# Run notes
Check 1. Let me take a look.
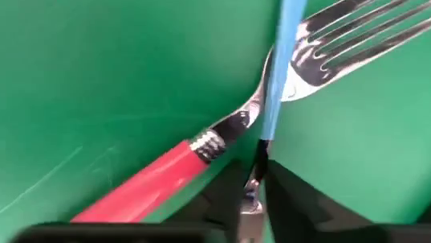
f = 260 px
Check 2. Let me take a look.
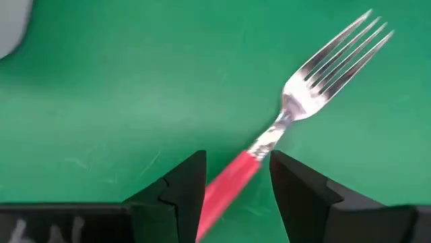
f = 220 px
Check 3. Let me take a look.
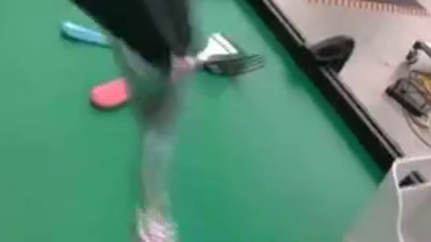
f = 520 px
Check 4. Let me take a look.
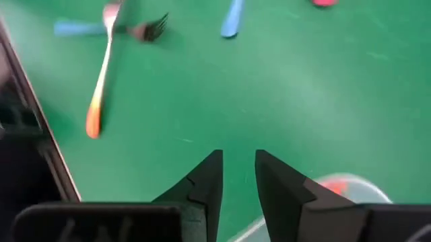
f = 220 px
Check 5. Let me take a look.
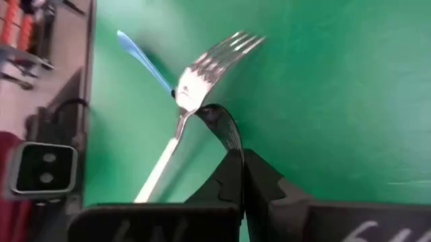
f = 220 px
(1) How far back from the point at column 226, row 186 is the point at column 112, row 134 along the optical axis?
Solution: about 11.9 cm
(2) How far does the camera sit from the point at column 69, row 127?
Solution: about 22.8 cm
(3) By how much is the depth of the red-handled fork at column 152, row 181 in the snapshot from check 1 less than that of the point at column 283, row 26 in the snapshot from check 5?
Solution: 4.0 cm
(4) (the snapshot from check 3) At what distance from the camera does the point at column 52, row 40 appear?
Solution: about 41.6 cm
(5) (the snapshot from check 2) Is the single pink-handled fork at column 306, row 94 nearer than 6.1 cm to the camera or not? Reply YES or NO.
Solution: NO
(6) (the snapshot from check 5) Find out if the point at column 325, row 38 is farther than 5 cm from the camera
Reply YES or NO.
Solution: YES
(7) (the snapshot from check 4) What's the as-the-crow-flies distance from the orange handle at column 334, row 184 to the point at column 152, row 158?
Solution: about 18.6 cm
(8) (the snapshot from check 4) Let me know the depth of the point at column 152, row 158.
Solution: about 24.9 cm
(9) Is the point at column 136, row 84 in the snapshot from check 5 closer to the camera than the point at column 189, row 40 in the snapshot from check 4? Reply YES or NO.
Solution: YES
